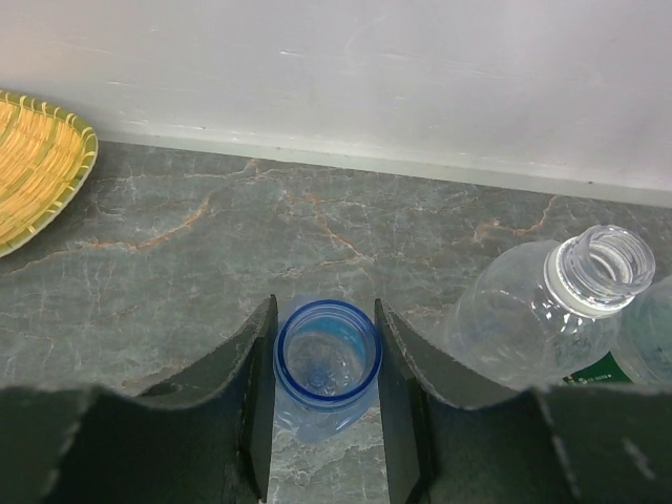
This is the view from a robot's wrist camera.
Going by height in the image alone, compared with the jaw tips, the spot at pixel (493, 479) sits lower.
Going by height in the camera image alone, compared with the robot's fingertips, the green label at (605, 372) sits lower.
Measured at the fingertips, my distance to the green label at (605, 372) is 198 mm.
